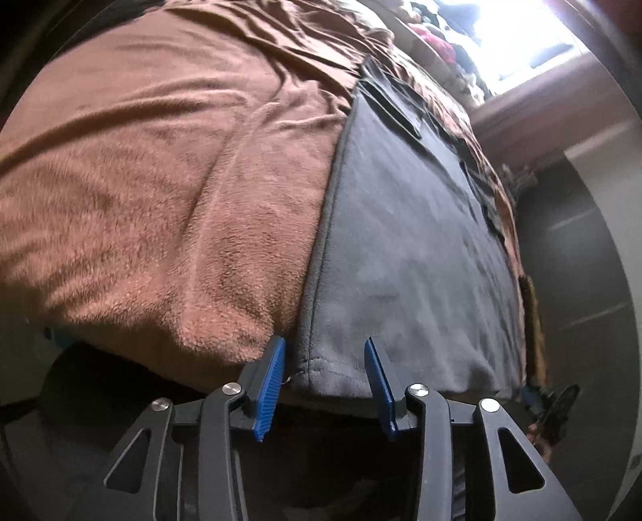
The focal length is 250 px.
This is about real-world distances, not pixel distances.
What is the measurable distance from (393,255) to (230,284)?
0.123m

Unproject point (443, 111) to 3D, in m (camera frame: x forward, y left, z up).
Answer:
(0.584, -0.383, 0.529)

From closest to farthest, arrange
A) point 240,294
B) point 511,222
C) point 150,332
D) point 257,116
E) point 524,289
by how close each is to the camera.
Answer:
point 150,332
point 240,294
point 257,116
point 524,289
point 511,222

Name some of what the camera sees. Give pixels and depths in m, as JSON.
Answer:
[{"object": "grey shirt", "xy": [409, 257], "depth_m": 0.193}]

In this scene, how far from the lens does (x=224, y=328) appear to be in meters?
0.095

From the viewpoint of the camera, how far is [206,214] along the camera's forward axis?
0.105 meters

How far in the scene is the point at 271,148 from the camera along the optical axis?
149 mm

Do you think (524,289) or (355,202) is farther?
(524,289)

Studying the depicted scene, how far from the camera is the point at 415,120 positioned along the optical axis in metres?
0.407

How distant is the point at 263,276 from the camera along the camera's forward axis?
0.114 meters

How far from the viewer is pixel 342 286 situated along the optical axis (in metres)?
0.135

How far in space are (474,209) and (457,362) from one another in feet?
1.202

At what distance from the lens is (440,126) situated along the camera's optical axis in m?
0.500

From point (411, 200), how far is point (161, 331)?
0.238 metres

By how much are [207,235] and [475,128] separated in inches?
73.26

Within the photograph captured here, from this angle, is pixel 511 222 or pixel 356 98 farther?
pixel 511 222

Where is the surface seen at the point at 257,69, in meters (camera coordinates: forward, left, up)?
(0.175, 0.066, 0.208)

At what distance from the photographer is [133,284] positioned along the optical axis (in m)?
0.077
